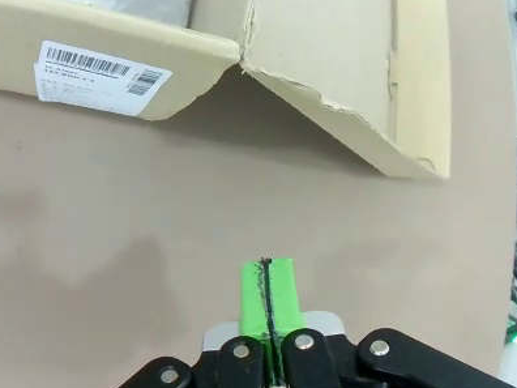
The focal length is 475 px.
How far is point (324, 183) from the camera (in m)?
0.310
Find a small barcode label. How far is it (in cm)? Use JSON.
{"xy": [103, 76], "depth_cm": 18.4}
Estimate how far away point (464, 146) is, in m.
0.368
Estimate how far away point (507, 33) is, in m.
0.415
